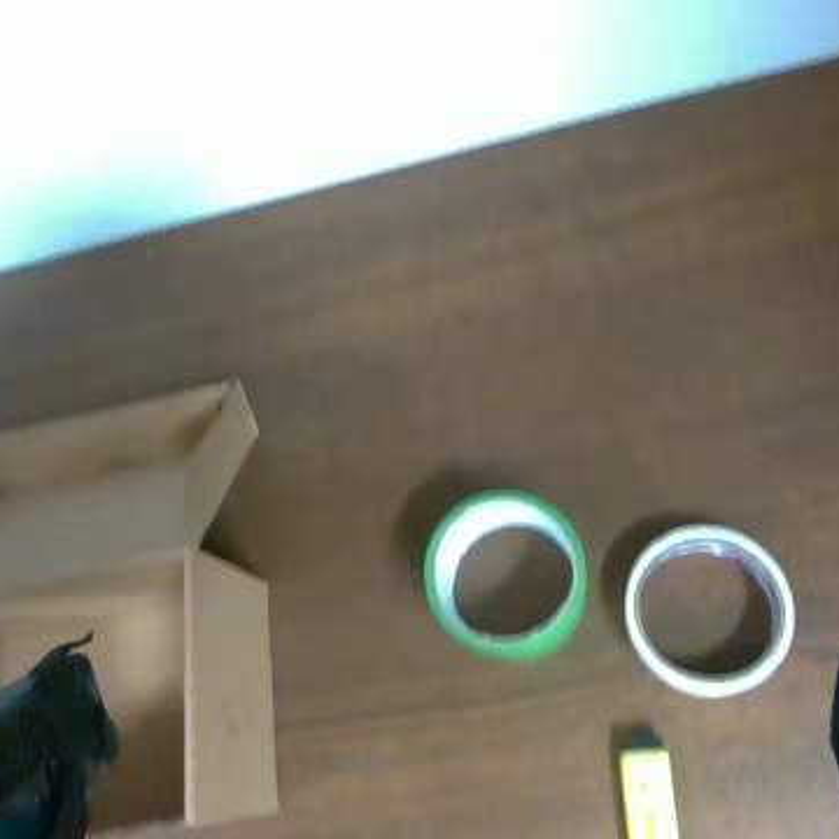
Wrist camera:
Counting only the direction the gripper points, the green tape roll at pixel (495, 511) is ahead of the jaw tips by 31 centimetres.
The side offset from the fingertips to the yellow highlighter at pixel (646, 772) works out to 9 centimetres right.
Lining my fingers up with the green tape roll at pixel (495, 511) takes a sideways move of 1 centimetre right.
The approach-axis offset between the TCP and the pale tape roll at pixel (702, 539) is 30 centimetres.
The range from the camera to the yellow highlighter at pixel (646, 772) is 40 centimetres.
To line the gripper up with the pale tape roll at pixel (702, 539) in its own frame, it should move 13 centimetres right and 17 centimetres down.
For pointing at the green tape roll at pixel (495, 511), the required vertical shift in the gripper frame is down.
